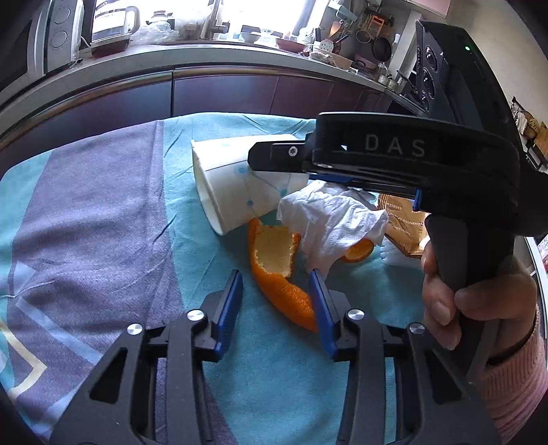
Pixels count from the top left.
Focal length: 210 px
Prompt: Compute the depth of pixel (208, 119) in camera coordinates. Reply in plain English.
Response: The z-distance from the camera to pixel (208, 119) is 0.234 m.

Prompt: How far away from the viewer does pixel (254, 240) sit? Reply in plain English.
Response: In camera coordinates, pixel (254, 240) has a depth of 0.130 m.

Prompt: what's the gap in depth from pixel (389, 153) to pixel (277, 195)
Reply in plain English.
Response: Relative to pixel (389, 153), pixel (277, 195) is further back by 0.084 m.

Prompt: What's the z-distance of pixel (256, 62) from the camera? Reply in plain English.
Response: The camera sees pixel (256, 62) at a depth of 0.454 m.

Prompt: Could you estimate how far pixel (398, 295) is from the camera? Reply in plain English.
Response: As far as I can tell, pixel (398, 295) is 0.149 m from the camera.

